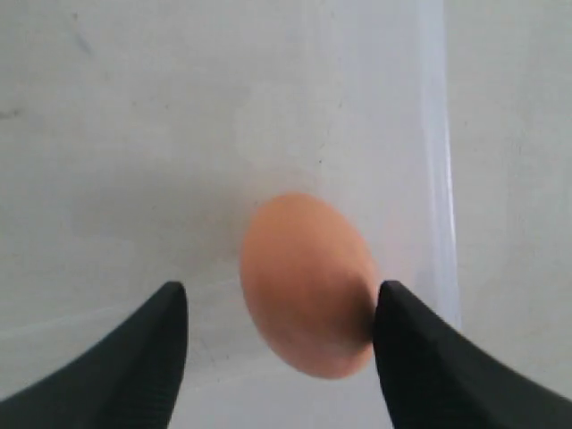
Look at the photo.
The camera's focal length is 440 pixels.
What is the distance between the spot at (517, 413) and the spot at (485, 338), measured point to point? (Unit: centimeters)
13.5 cm
Would you say the spot at (485, 338) sits under 50 cm away from the camera?
yes
Going by depth from the camera, is the spot at (517, 413) the nearer one relative to the spot at (147, 242)?
yes
What distance is the spot at (136, 33) from the camera at? (Unit: centimeters)
14.1 cm
Could you work out the distance between the spot at (413, 116) and the spot at (136, 33)? (Unit: centimeters)
9.8 cm
Depth of the spot at (413, 116) from the viewer? (Unit: centimeters)
16.0 cm
i need the depth for the spot at (193, 103)
(Unit: centimeters)
14.9 cm
